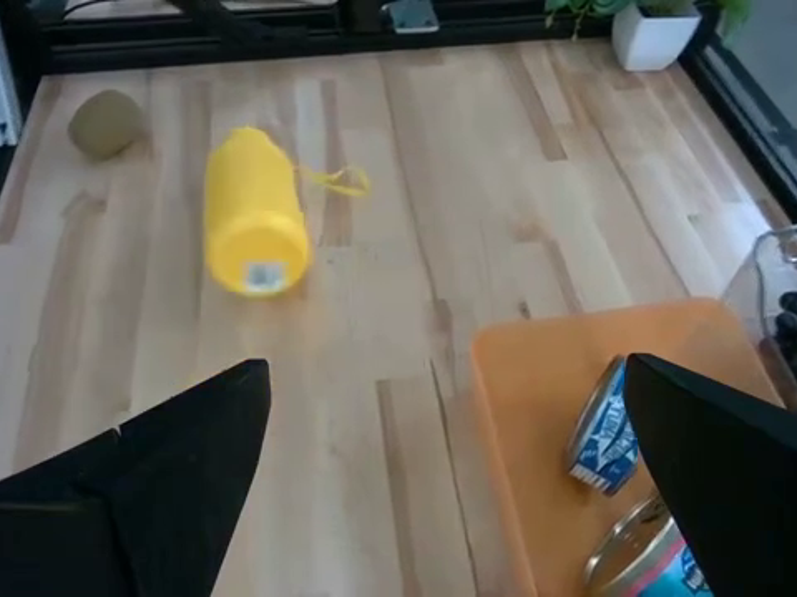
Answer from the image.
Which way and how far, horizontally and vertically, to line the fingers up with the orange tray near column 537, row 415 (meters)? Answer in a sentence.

Shift it 0.081 m right and 0.164 m down.

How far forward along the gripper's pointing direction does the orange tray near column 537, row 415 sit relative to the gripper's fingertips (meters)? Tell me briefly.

Something like 0.238 m.

